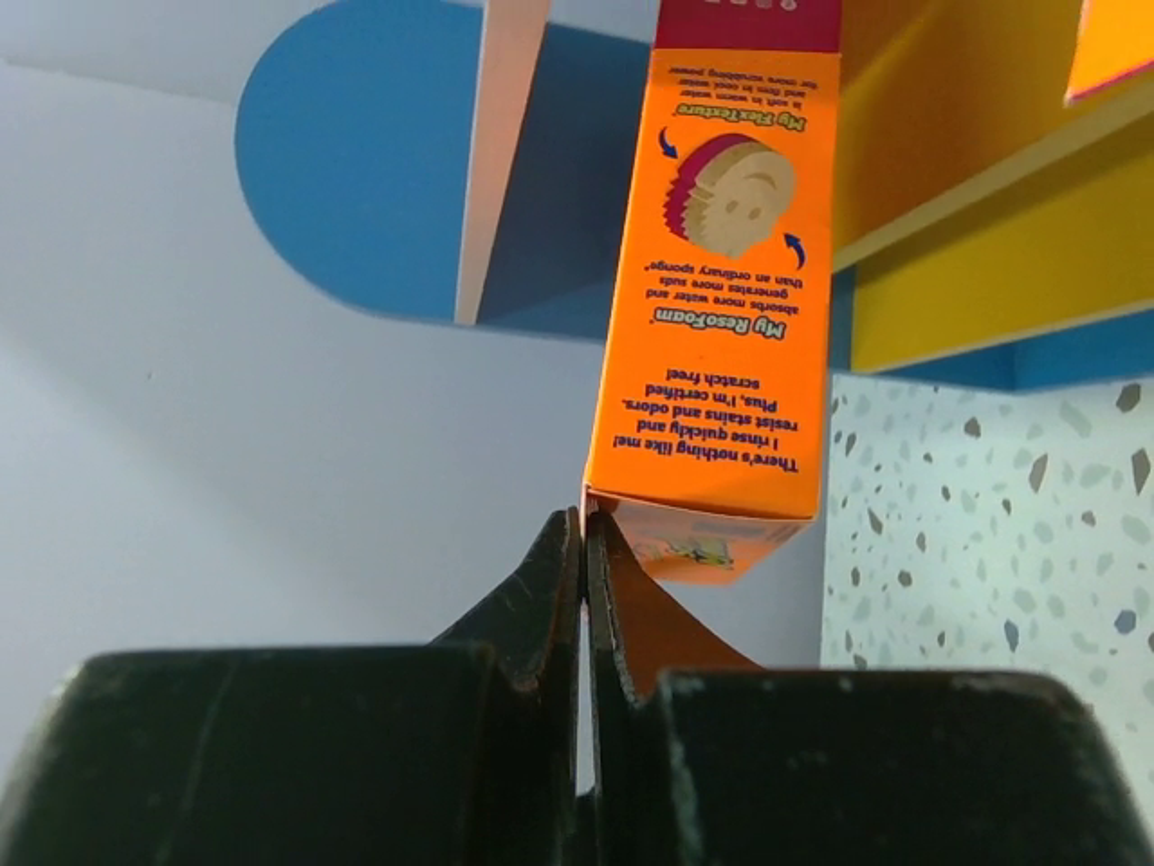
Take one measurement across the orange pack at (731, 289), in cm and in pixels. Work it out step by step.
True size: about 3.9 cm
Edge pixels: (617, 284), (828, 294)
Size in the image = sqrt((828 - 617)^2 + (294 - 284)^2) = 211 px
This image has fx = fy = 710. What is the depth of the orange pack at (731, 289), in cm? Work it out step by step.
Depth = focal length * true size / size in the image = 710 * 3.9 / 211 = 13.1 cm
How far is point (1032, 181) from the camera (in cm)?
33.8
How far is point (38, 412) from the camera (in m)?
0.67
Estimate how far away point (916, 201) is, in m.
0.20
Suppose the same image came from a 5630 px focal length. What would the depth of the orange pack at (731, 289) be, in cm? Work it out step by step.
Depth = focal length * true size / size in the image = 5630 * 3.9 / 211 = 104.1 cm
